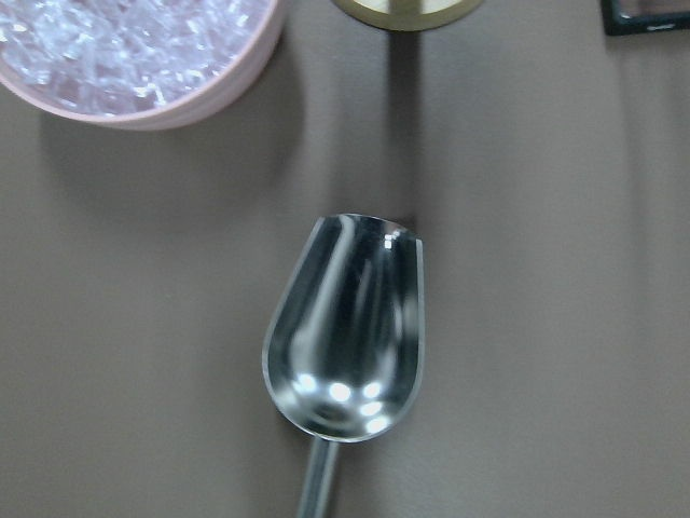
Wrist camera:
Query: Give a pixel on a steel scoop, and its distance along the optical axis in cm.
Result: column 345, row 340, 31.5 cm
